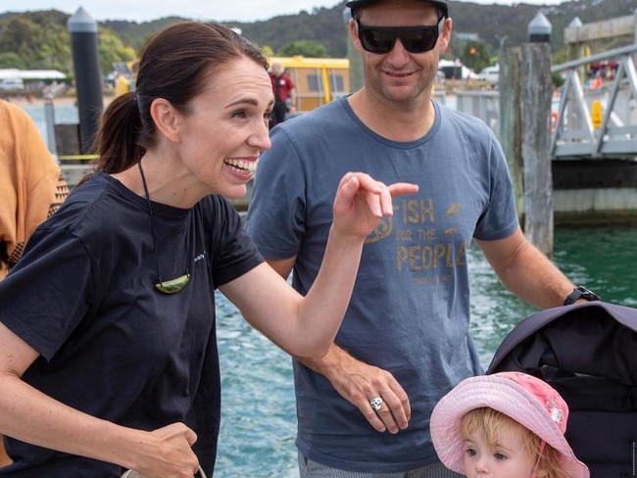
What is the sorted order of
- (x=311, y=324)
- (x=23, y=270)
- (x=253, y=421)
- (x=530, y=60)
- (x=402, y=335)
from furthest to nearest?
(x=530, y=60), (x=253, y=421), (x=402, y=335), (x=311, y=324), (x=23, y=270)

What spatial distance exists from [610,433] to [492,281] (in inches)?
363

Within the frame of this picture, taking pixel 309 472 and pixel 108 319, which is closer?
pixel 108 319

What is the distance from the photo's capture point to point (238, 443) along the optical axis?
6.46m

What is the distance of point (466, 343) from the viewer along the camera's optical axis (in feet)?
9.13

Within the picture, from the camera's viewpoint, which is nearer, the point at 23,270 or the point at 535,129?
the point at 23,270

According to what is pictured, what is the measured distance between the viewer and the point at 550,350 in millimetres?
2553

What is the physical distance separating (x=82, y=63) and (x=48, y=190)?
1081 cm

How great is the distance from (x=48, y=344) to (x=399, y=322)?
3.64ft

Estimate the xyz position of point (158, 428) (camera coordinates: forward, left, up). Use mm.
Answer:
(1977, 359, -424)

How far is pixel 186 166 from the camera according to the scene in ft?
6.42

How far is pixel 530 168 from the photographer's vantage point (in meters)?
12.1

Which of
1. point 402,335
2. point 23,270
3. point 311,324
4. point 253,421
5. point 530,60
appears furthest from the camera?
point 530,60

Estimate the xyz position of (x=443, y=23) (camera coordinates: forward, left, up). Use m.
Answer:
(2.70, -0.38, 0.66)

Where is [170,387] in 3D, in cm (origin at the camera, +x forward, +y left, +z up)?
(200, 34, -34)

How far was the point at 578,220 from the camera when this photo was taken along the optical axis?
1539 centimetres

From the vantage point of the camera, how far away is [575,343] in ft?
8.28

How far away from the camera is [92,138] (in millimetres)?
2395

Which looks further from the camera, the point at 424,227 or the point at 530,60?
the point at 530,60

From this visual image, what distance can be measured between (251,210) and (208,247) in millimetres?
525

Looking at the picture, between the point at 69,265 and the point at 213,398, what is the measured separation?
633mm

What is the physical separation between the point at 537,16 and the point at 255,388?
7965 millimetres

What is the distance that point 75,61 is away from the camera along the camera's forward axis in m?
13.0
